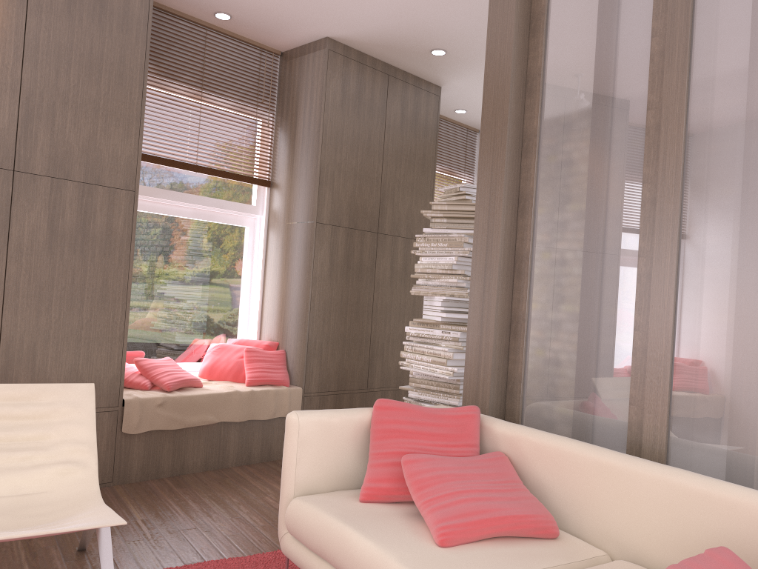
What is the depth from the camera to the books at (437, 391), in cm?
453.9
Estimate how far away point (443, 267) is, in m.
4.615
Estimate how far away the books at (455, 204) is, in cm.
458.6
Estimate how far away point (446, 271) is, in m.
4.608
